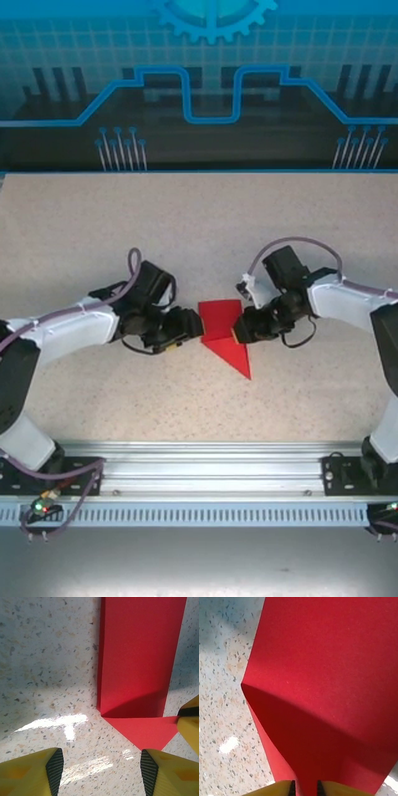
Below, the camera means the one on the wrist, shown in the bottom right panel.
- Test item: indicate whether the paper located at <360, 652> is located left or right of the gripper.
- Looks like right.
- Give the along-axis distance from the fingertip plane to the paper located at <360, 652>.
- Looks like 1.3 inches.
